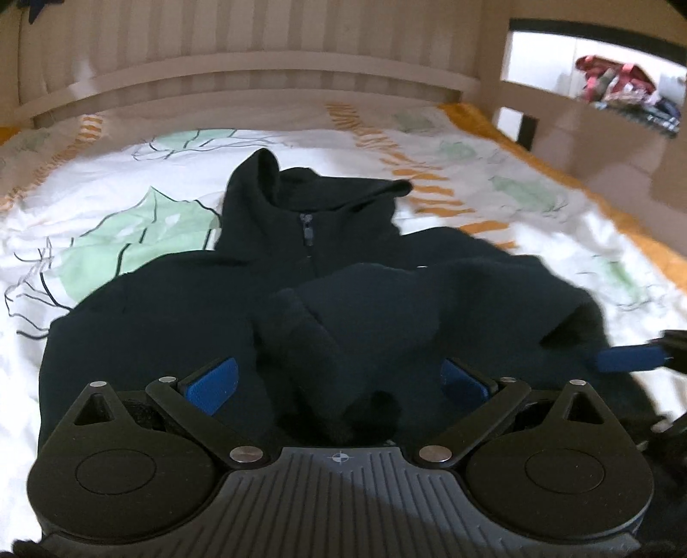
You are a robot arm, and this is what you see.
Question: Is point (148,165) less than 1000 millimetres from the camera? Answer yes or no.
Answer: Yes.

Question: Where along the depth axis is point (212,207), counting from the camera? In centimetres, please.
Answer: 38.4 centimetres.

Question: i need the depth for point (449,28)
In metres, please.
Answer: 0.848 metres.

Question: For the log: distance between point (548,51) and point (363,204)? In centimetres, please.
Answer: 147.0 centimetres.

